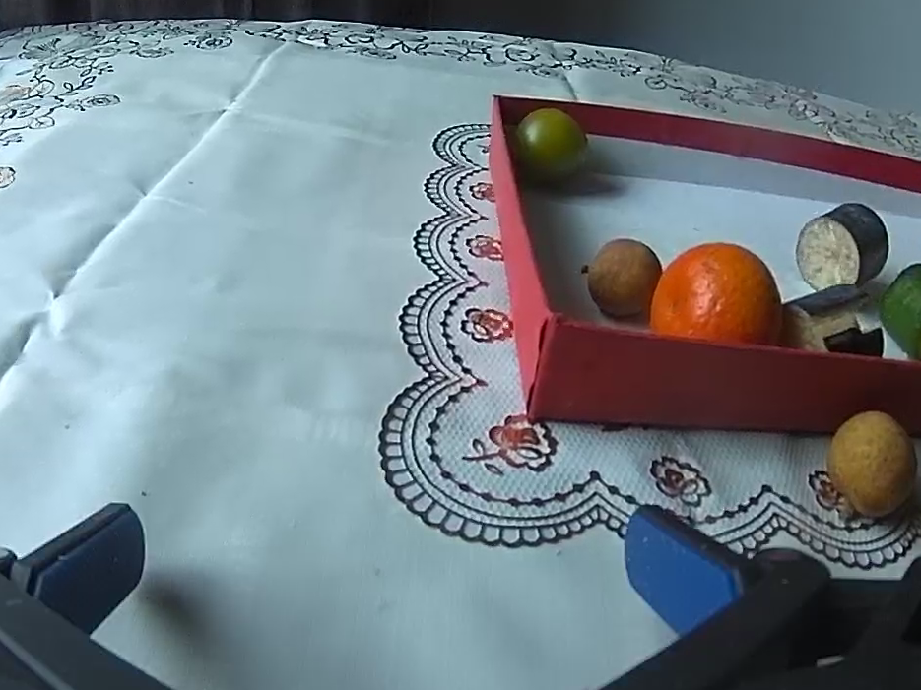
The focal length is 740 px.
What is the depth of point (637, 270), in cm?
23.1
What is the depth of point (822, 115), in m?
0.502
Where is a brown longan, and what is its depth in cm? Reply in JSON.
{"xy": [625, 277], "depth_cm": 23.1}
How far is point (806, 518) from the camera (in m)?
0.175
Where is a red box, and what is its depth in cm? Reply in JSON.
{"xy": [754, 380], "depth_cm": 18.4}
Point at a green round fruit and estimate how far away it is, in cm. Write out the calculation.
Location: (549, 141)
Endpoints: (531, 111), (569, 178)
Apparent size = √((569 − 531)² + (178 − 111)²) = 77 px
Actual size ≈ 3.4 cm
Distance from the camera = focal length × actual size / apparent size = 740 × 3.4 / 77 = 32.7 cm
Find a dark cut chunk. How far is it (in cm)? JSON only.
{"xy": [842, 244], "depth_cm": 25.0}
